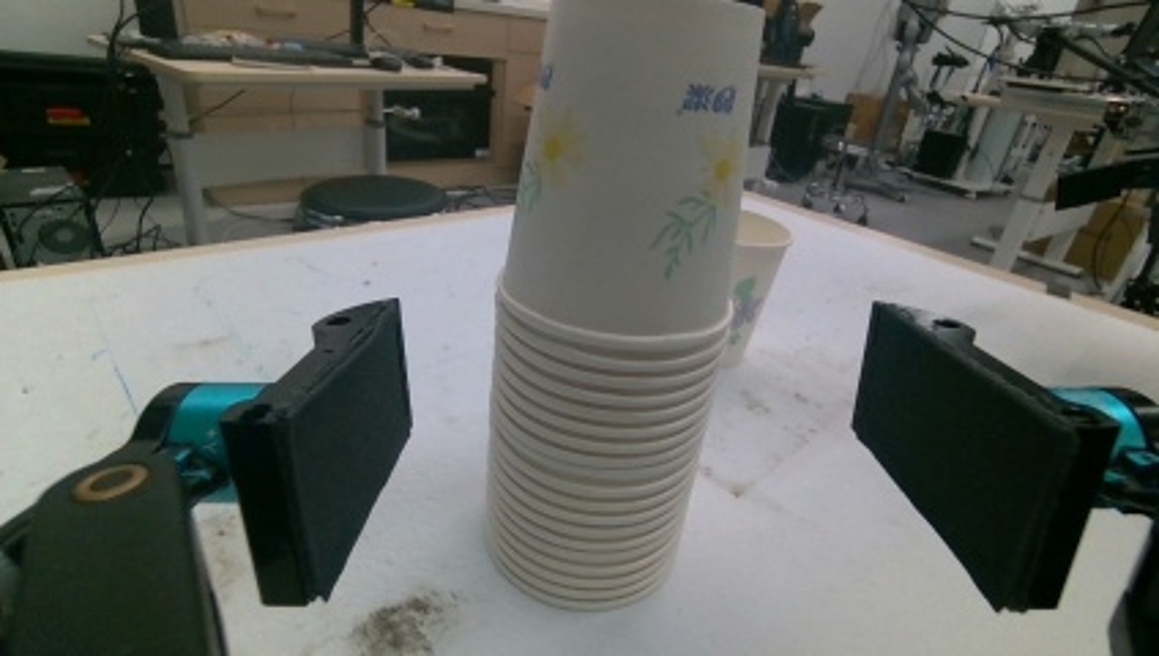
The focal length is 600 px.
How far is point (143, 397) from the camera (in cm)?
26.6
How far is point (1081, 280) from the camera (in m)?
2.748
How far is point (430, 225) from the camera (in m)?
0.517
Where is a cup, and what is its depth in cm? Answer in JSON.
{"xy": [758, 252], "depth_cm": 30.7}
